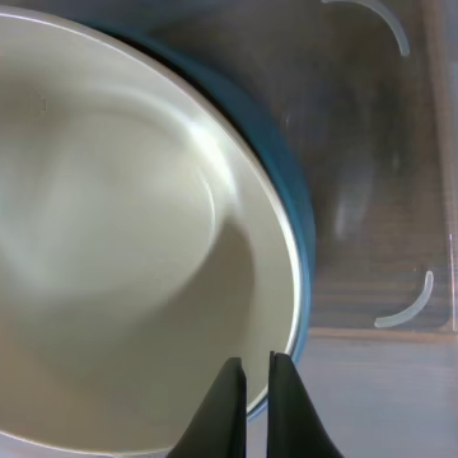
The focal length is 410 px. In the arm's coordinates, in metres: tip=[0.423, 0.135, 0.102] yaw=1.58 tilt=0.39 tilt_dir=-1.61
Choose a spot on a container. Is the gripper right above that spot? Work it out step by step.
Container: at (374, 75)
Going straight down, the gripper lands at: (338, 215)
Error right in the picture ≈ 0.010 m
Error up in the picture ≈ 0.060 m
Picture right, in the arm's axes = (cos(yaw), sin(yaw)) = (cos(1.58), sin(1.58)) = (-0.009, 1.000)
Picture up, in the arm's axes = (-sin(yaw), cos(yaw)) = (-1.000, -0.009)
Move = error right × picture right + error up × picture up = 0.010 × (-0.009, 1.000) + 0.060 × (-1.000, -0.009) = (-0.060, 0.009) m
New position = tip + move = (0.423, 0.135) + (-0.060, 0.009) = (0.363, 0.144) m
Length of the move = √((-0.060)² + 0.009²) = 0.061 m
Lined up (within 0.02 m)? 0.061 ≥ 0.02, so no
